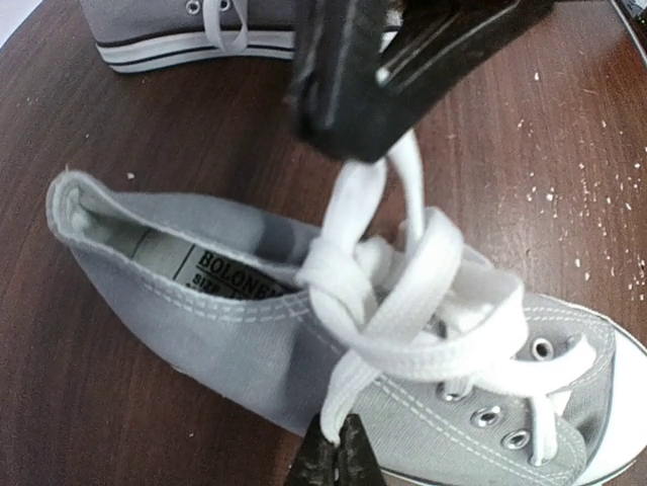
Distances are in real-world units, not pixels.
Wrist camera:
Q: Measure how far pixel (533, 14) and pixel (535, 315) are from each other. Roughly is fine. Spell it out.
A: ninety-five millimetres
Q: Measure how far pixel (214, 318) and pixel (593, 261) are from each other. Roughly is fine. Spell it out.
A: one hundred ninety-four millimetres
Q: Measure how far pixel (520, 77) and pixel (399, 462) are from each other. Roughly is fine. Spell it out.
A: two hundred forty-two millimetres
Q: Say the depth of pixel (593, 261). Roughly is fine. Spell it out.
A: one hundred fifty-five millimetres
